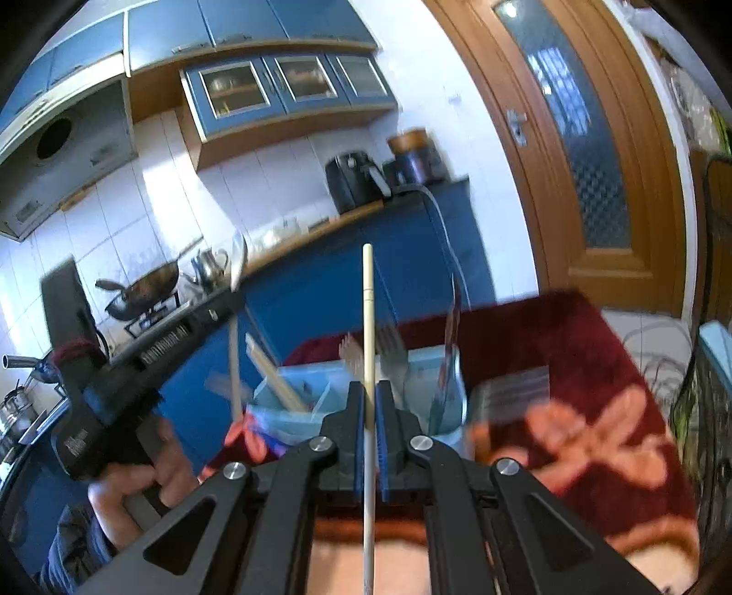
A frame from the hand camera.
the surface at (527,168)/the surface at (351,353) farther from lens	the surface at (527,168)
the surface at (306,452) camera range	3 inches
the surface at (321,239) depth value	33 inches
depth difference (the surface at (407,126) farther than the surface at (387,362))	44 inches
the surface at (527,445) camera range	9 inches
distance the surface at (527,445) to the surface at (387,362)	6 inches
